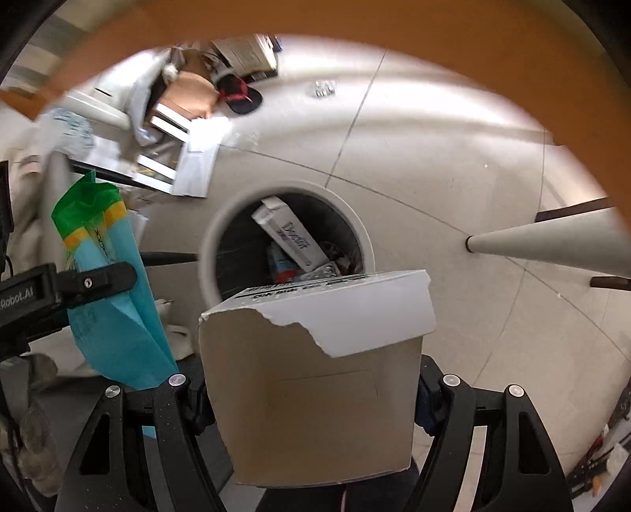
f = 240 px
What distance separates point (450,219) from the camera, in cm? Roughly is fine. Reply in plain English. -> Point (450,219) appears at a camera distance of 52 centimetres.
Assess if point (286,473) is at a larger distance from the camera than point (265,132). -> Nope
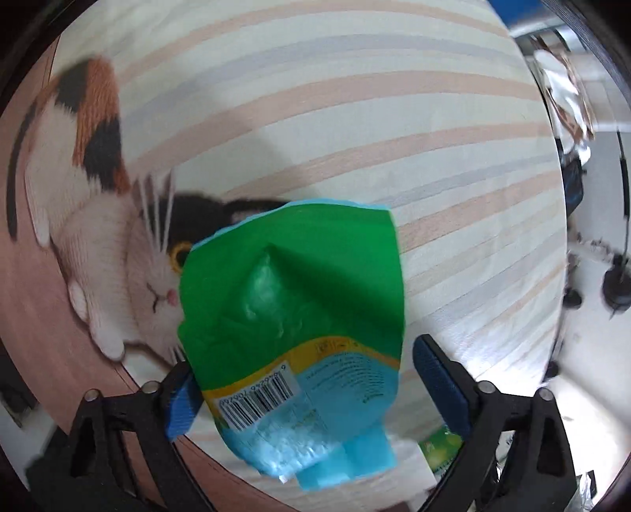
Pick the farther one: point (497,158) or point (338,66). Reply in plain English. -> Of point (497,158) and point (338,66), the one with the larger depth is point (497,158).
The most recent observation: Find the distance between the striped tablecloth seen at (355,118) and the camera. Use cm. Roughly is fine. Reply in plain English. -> From where the picture was taken, the striped tablecloth seen at (355,118) is about 16 centimetres away.
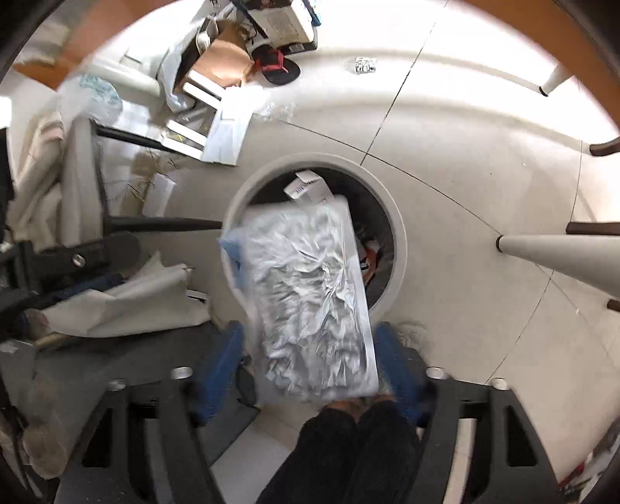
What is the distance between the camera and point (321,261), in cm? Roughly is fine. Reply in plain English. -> Point (321,261) is at a depth of 13 centimetres.
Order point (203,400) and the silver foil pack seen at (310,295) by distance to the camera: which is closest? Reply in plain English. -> From the camera's viewpoint, the closer of point (203,400) and the silver foil pack seen at (310,295) is point (203,400).
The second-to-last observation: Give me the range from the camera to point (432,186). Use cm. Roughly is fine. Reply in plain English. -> From the lens, point (432,186) is about 18 centimetres away.
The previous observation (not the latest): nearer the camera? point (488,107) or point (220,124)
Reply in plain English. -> Out of point (488,107) and point (220,124), closest to the camera is point (220,124).
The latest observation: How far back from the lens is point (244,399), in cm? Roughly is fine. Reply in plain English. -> Relative to the camera, point (244,399) sits at a depth of 56 centimetres.
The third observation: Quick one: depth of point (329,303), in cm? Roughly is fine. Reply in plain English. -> Point (329,303) sits 13 centimetres from the camera.
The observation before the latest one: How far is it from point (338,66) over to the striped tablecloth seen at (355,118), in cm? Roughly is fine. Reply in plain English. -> Straight-line distance, point (338,66) to the striped tablecloth seen at (355,118): 5 centimetres.
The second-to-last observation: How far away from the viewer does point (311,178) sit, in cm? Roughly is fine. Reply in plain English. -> The distance between the lens and point (311,178) is 16 centimetres.
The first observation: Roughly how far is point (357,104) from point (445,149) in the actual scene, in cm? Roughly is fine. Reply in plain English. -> As the crow flies, point (357,104) to point (445,149) is 27 centimetres.
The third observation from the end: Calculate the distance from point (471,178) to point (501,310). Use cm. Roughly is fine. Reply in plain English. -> distance from point (471,178) to point (501,310) is roughly 36 centimetres
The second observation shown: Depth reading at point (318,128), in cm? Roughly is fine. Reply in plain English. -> Looking through the camera, point (318,128) is about 15 centimetres away.
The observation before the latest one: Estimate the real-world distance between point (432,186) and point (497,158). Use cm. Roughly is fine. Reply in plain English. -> The 3D distance between point (432,186) and point (497,158) comes to 11 centimetres.
